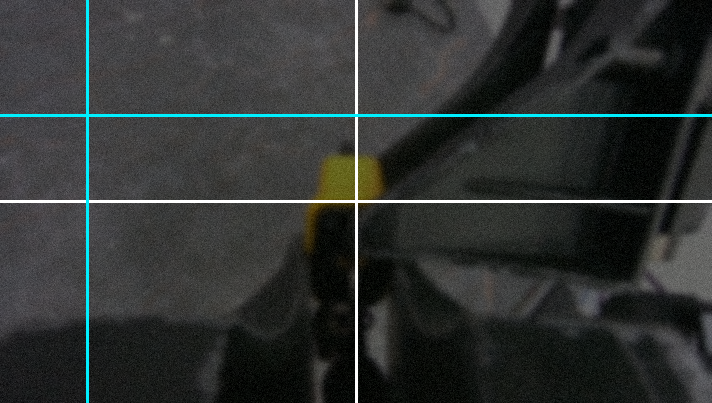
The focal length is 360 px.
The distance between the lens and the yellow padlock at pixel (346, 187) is 12 cm.
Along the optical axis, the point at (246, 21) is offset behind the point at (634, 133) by 21 cm.
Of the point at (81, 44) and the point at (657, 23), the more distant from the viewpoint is the point at (81, 44).
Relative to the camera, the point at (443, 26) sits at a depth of 50 cm.
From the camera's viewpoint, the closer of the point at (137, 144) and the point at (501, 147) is the point at (501, 147).
